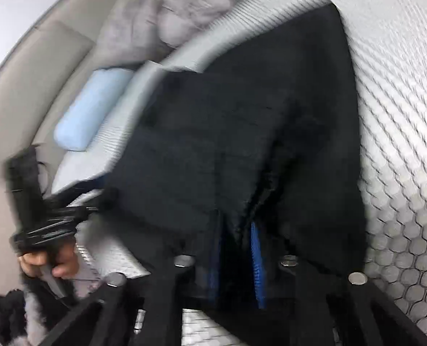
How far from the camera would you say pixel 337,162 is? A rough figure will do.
11cm
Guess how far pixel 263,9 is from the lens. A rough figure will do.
31cm
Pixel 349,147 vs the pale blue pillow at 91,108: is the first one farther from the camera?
no
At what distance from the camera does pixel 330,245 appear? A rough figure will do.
10cm
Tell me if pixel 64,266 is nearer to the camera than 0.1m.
no
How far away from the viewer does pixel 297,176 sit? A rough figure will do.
12cm
